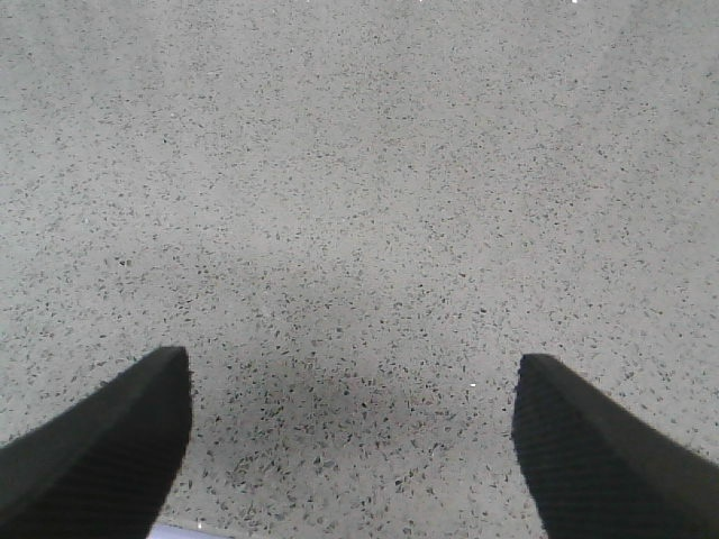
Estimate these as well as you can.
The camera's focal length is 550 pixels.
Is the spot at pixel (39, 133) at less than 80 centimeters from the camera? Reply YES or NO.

YES

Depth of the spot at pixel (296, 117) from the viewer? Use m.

Approximately 0.378 meters

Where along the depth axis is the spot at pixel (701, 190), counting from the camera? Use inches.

Approximately 14.5 inches

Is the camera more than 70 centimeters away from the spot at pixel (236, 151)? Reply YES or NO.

NO

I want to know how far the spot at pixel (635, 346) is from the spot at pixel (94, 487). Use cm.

Approximately 29.2 centimeters

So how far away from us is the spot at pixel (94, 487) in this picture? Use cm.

Approximately 7.7 centimeters

